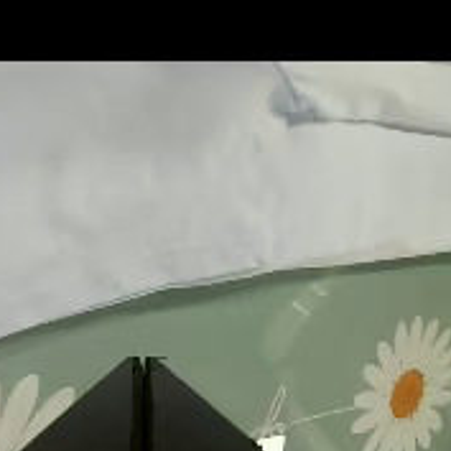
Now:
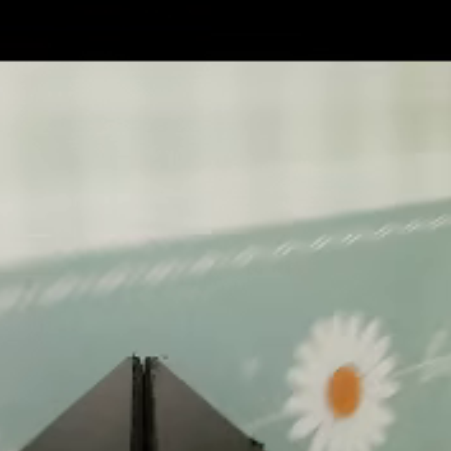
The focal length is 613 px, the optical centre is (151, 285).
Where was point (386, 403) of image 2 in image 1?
[438, 410]
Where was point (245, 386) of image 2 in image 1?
[323, 377]
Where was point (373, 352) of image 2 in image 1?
[441, 357]
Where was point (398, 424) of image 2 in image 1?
[445, 430]
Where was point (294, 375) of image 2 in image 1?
[368, 372]
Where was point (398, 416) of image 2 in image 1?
[447, 422]
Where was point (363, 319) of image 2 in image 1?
[441, 323]
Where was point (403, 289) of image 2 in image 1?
out of view
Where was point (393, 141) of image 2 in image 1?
out of view
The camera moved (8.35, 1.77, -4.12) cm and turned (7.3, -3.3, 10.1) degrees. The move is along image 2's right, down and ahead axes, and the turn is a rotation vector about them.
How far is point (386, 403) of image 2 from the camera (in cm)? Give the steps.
Match in image 1: (438, 410)
Lens distortion: small
Without the rotation = (438, 410) rotated by (-7.3, 3.3, -10.1) degrees = (518, 439)
Shift in x = 518 - 386 = 132 px
Pixels from centre = 518 - 151 = 367 px
Depth = (focal length * move right - pixels from centre * move ahead) / shift = (613 * 8.35 - 367 * (-4.12)) / 132 = (5118.55 - (-1512.04)) / 132 = 6630.59 / 132 = 50.2 cm
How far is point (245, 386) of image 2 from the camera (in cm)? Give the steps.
Match in image 1: (323, 377)
Lens distortion: small
Without the rotation = (323, 377) rotated by (-7.3, 3.3, -10.1) degrees = (388, 424)
Shift in x = 388 - 245 = 143 px
Pixels from centre = 388 - 151 = 237 px
Depth = (focal length * move right - pixels from centre * move ahead) / shift = (613 * 8.35 - 237 * (-4.12)) / 143 = (5118.55 - (-976.44)) / 143 = 6094.99 / 143 = 42.6 cm
